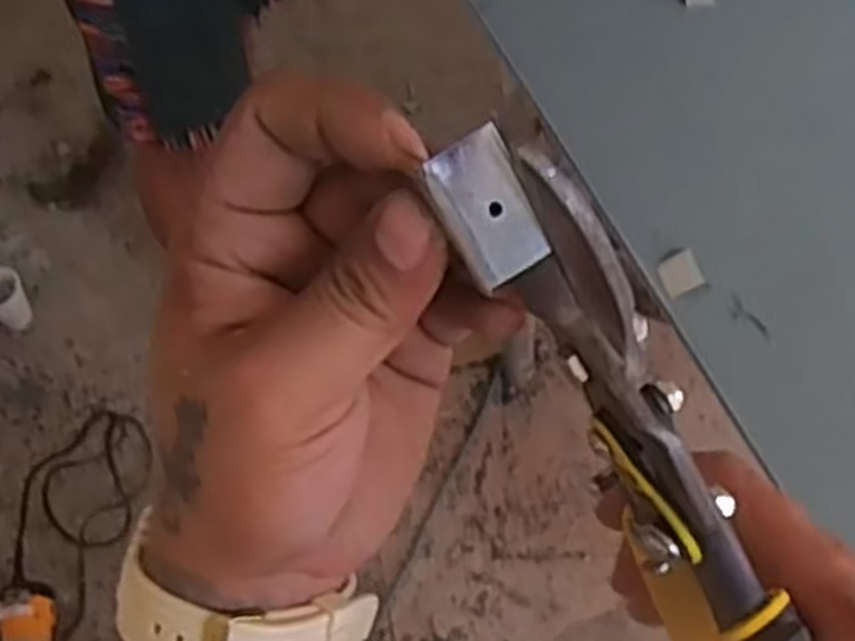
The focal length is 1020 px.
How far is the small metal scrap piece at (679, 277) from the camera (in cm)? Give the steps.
Opposite edges: (670, 253), (690, 292)
True span ≈ 3.2 cm
Span in the image = √((690 − 670)² + (292 − 253)²) = 44 px
Distance from the camera = focal length × true span ÷ span in the image = 1020 × 3.2 ÷ 44 = 74.2 cm
